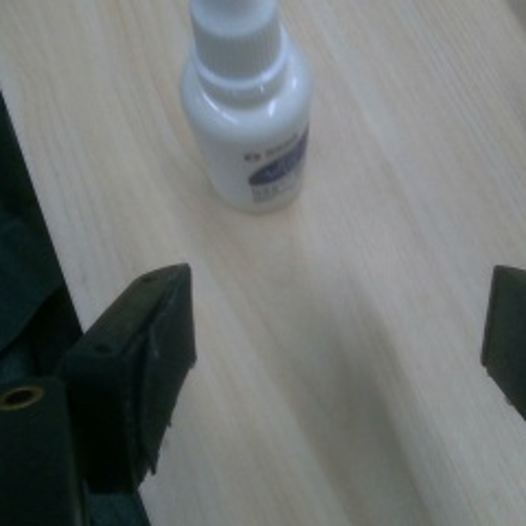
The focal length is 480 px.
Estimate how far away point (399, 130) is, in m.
0.16
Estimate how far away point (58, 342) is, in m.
0.22
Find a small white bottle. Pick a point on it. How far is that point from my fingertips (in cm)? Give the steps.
Where the fingertips would meet: at (332, 290), depth ≈ 11.2 cm
Small white bottle: at (246, 86), depth ≈ 10.2 cm
Ahead = object depth - fingertip depth = 10.2 - 11.2 = -1.0 cm
Right of the fingertips ≈ -1.9 cm
Down from the fingertips ≈ -4.4 cm
Total distance = √(ahead² + right² + down²) = √((-1.0)² + (-1.9)² + (-4.4)²) = 4.9 cm
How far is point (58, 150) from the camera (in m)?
0.16
